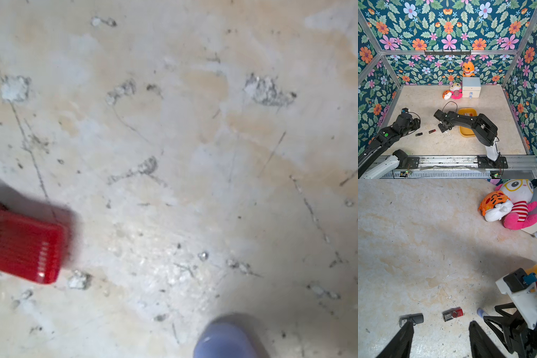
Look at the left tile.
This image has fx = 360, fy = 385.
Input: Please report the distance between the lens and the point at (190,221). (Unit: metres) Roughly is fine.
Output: Around 0.11 metres.
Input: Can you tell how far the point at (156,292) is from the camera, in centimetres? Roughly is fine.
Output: 12 centimetres.
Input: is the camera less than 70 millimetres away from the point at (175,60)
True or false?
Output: False
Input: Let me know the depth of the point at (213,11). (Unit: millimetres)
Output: It's about 105 millimetres away.
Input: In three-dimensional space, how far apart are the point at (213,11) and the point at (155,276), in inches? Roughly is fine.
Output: Best guess: 3 inches.
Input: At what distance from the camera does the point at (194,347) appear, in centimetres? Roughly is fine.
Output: Its depth is about 11 centimetres.
